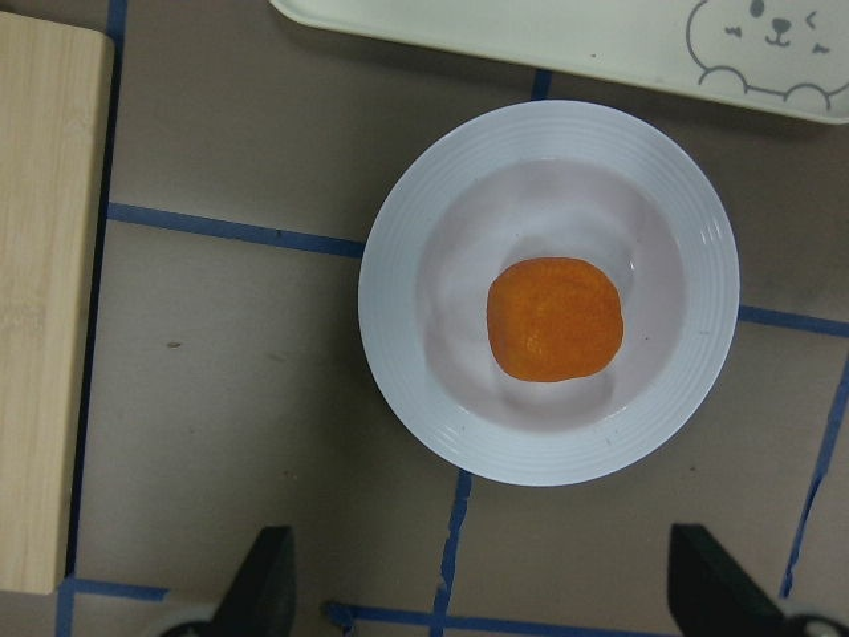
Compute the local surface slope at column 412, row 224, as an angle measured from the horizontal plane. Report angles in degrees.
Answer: around 19 degrees
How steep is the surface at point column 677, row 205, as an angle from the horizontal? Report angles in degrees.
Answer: around 14 degrees
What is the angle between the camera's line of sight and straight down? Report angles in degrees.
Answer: around 10 degrees
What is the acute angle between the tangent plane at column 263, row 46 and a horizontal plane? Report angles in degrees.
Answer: around 0 degrees
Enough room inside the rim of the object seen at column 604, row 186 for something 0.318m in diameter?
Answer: no
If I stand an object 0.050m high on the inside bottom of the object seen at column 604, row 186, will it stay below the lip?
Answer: no
